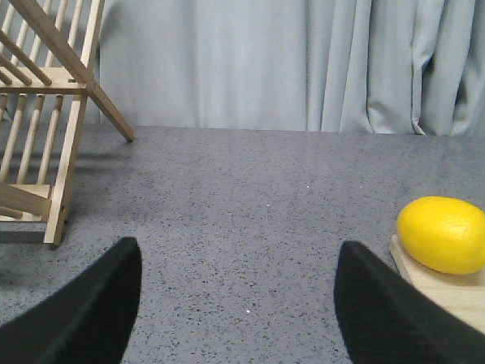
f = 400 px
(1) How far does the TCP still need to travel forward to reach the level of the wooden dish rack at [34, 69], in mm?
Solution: 340
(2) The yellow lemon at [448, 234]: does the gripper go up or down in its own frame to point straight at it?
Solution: down
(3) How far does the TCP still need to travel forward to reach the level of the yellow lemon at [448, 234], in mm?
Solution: 193
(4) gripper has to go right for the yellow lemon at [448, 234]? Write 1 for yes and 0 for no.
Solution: 1
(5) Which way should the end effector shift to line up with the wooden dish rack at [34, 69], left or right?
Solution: left
